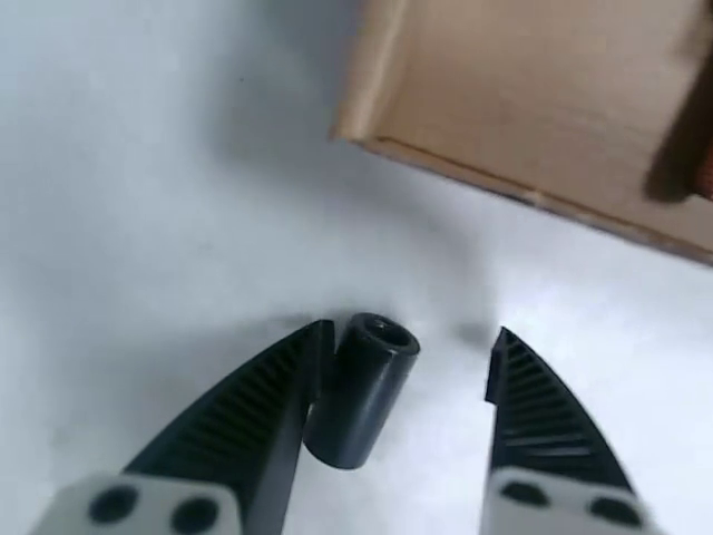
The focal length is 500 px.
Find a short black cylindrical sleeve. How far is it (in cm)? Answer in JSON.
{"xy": [362, 390], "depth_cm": 12.1}
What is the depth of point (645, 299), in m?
0.116
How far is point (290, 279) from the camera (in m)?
0.120
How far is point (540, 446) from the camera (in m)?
0.087
